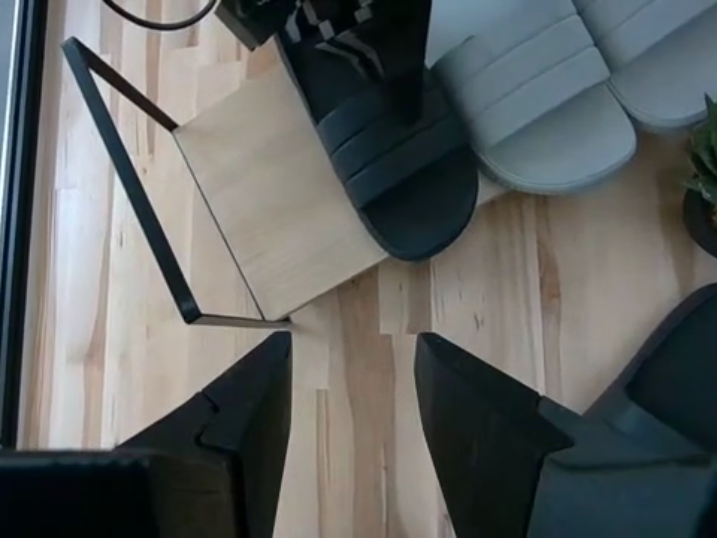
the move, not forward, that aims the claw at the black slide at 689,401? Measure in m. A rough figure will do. right by 0.26 m, then down by 0.15 m
